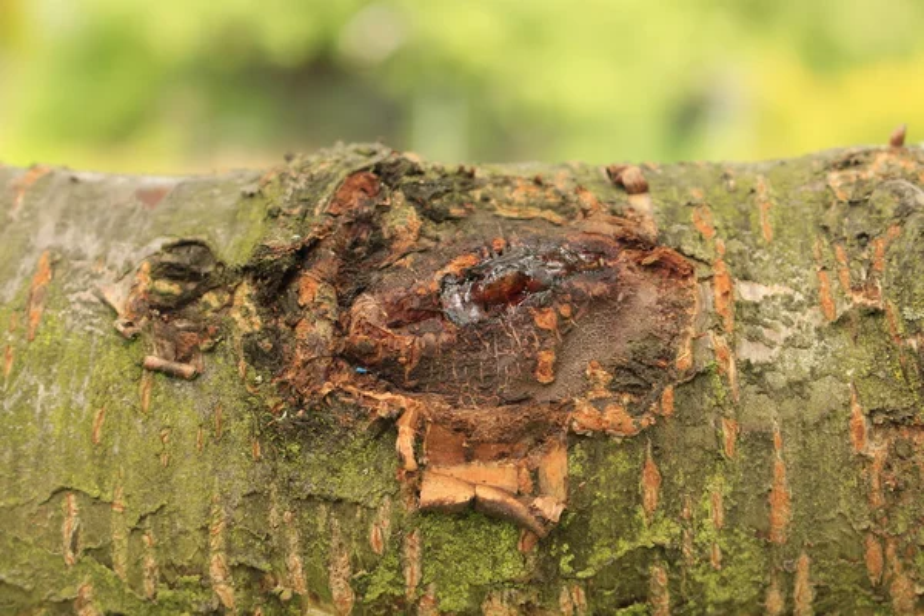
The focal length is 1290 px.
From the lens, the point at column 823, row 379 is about 18 cm away.
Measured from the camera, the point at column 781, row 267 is 18 cm away.
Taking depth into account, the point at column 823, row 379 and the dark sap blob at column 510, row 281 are 4 cm apart.
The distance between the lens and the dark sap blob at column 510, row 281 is 18 cm.
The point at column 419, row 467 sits 17 cm from the camera.
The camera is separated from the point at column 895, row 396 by 17 cm.
